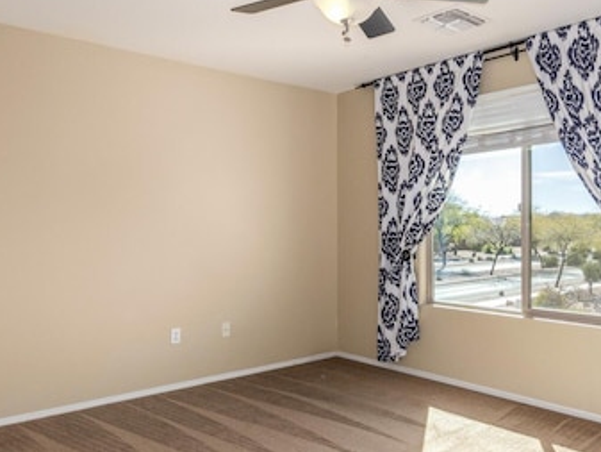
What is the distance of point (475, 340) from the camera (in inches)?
164

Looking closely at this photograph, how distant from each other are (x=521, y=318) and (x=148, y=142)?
9.91 ft

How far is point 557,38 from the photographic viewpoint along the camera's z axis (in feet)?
11.5

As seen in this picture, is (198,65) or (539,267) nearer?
(539,267)

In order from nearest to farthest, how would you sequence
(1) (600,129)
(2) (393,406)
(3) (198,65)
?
(1) (600,129), (2) (393,406), (3) (198,65)

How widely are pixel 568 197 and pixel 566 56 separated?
927 millimetres

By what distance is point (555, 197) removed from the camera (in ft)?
12.2

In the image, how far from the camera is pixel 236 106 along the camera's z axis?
191 inches

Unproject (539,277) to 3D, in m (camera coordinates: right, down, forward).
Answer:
(1.70, 0.37, 3.83)

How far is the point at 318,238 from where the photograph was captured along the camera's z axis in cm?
536

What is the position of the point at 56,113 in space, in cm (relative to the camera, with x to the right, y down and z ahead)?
(-161, -76, 407)

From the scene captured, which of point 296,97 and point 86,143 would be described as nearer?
point 86,143

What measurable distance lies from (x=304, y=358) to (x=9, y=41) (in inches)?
130

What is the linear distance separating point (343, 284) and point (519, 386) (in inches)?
79.0

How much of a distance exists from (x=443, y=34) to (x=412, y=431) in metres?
2.56

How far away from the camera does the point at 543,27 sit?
3486 millimetres

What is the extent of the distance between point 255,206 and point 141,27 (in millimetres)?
1739

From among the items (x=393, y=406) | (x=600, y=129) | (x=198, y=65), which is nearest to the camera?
(x=600, y=129)

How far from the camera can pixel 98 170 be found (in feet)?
13.9

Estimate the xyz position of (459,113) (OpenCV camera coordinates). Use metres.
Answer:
(1.20, -0.84, 4.12)

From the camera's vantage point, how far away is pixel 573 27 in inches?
134

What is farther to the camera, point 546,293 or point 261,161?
point 261,161

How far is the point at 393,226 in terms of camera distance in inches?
185
